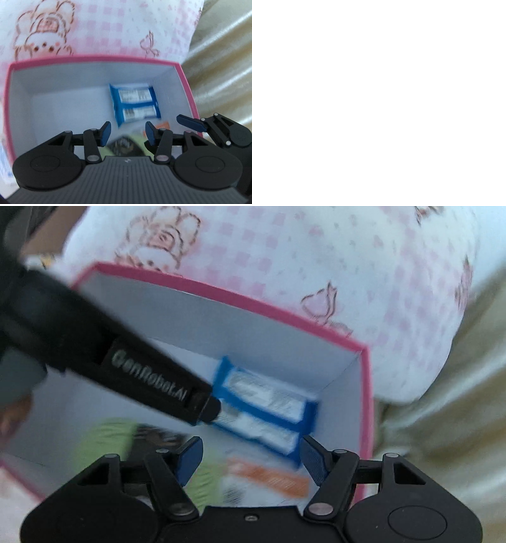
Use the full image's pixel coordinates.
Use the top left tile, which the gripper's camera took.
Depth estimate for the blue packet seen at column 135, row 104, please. about 24.3 centimeters
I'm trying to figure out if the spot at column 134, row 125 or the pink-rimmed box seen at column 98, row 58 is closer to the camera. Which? the pink-rimmed box seen at column 98, row 58
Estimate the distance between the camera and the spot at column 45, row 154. about 5.3 centimeters
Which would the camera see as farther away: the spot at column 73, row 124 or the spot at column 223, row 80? the spot at column 223, row 80
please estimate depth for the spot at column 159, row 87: about 27.6 centimeters
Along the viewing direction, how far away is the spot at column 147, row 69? about 21.2 centimeters
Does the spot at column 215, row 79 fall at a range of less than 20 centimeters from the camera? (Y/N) N
